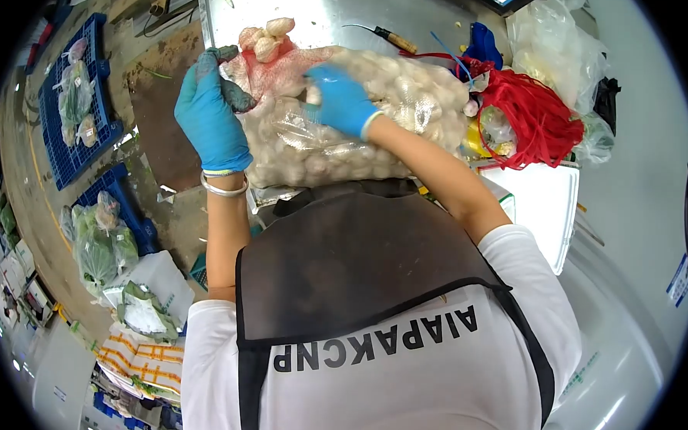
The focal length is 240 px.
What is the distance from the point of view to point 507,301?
167mm

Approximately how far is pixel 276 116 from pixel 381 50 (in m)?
0.310

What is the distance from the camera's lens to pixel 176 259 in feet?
4.880

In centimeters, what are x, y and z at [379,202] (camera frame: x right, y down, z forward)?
(4.1, -1.4, 27.0)

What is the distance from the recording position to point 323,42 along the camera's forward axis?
0.435m

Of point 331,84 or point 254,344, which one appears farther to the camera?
point 331,84

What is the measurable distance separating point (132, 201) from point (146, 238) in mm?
304

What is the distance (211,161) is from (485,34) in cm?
72.2

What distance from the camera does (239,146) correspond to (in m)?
0.226

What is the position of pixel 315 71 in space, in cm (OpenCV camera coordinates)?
(-4.4, -22.6, 32.1)

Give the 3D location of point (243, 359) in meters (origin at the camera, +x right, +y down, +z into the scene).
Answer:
(-0.082, 0.118, 0.154)

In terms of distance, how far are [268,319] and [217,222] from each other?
14.2 cm

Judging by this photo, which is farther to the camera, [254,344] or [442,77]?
[442,77]

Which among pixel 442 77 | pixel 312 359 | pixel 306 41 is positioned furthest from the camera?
pixel 306 41

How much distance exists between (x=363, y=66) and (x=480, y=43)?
396 mm

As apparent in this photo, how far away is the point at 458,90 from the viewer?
1.246 feet

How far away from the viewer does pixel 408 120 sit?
0.378 metres

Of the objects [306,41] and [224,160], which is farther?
[306,41]

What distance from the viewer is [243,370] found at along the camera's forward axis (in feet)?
0.483

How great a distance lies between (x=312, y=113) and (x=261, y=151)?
11.8 centimetres

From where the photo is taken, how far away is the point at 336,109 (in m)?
0.335

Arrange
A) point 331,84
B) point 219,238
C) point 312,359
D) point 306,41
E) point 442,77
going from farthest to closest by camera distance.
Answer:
1. point 306,41
2. point 442,77
3. point 331,84
4. point 219,238
5. point 312,359

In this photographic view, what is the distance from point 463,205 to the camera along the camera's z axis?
1.075 feet
